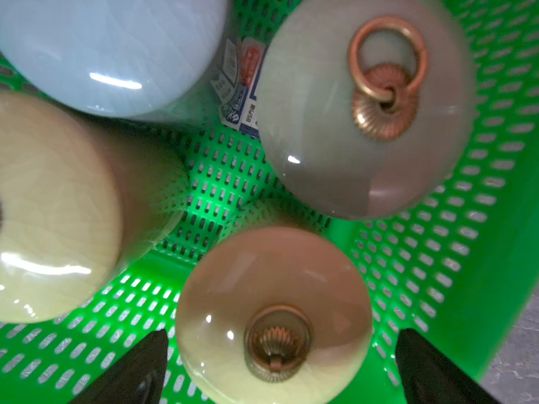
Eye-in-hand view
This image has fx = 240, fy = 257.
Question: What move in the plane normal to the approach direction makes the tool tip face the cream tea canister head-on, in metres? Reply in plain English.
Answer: You point straight at the cream tea canister after moving 0.002 m left and 0.018 m up.

